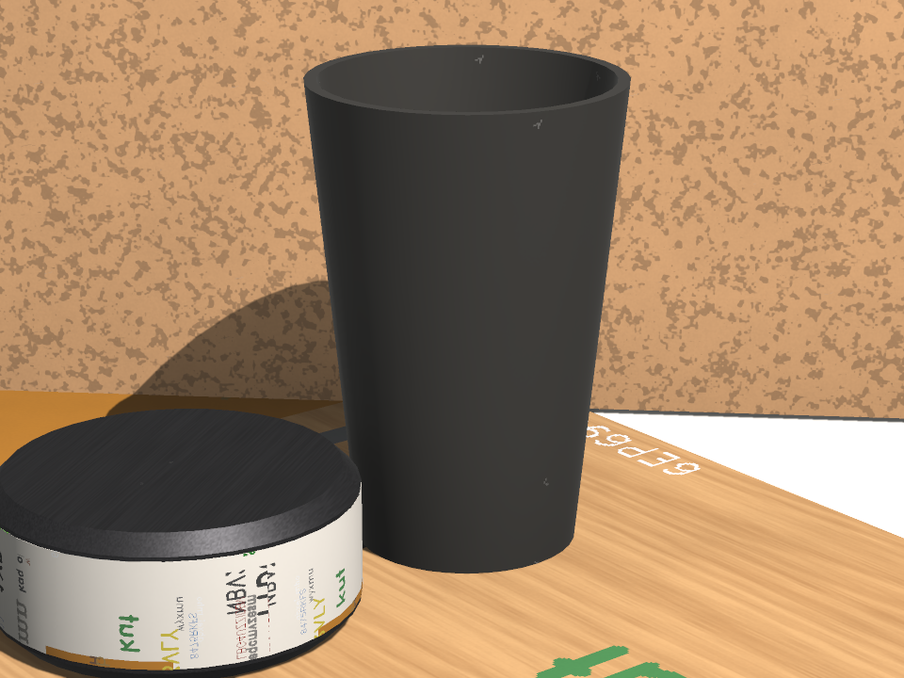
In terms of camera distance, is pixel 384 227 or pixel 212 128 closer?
pixel 384 227

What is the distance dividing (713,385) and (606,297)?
0.129 feet

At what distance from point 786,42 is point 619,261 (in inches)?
2.98

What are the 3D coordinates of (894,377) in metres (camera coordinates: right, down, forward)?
(0.123, 0.011, 0.688)

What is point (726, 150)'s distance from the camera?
0.673 metres

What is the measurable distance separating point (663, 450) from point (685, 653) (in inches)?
4.95

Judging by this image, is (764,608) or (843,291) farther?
(843,291)

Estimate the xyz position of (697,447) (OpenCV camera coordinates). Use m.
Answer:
(0.067, 0.030, 0.675)

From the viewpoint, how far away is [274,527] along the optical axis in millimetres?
531

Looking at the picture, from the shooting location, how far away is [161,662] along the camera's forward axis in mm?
529

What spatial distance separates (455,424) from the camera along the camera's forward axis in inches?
22.61

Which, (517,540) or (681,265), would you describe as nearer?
(517,540)

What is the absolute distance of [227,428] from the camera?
1.915 feet

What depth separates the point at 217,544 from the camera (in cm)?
52.5

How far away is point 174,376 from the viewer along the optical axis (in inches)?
27.89

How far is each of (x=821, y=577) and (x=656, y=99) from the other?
0.492 feet

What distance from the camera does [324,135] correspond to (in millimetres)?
566
